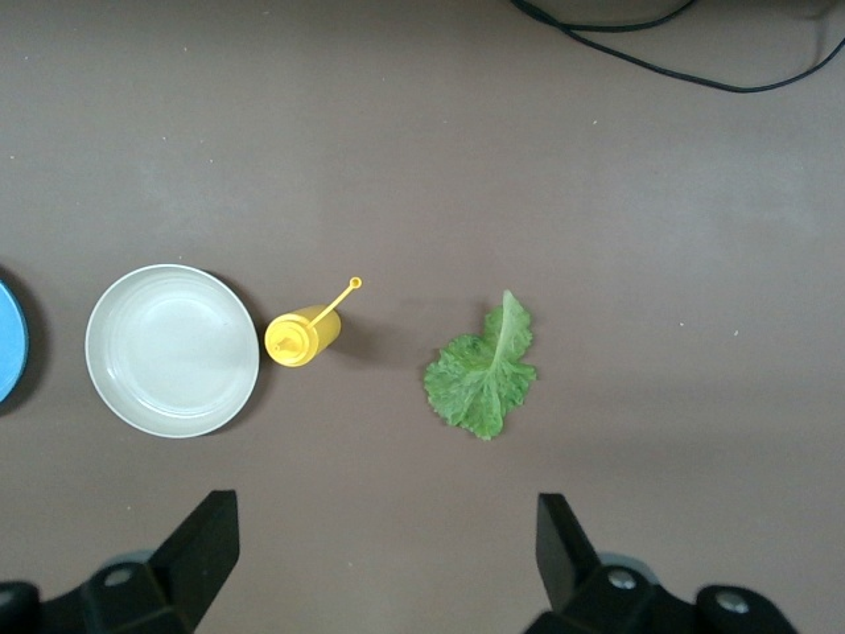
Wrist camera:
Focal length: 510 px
Camera's view: is leftward or rightward the way to push the leaf so it ends up touching the yellow squeeze bottle at (297, 336)?
(A) leftward (B) rightward
=> A
In a mirror-image copy of this picture, where would the leaf be relative to the yellow squeeze bottle at (297, 336): right or left?
(A) right (B) left
=> B
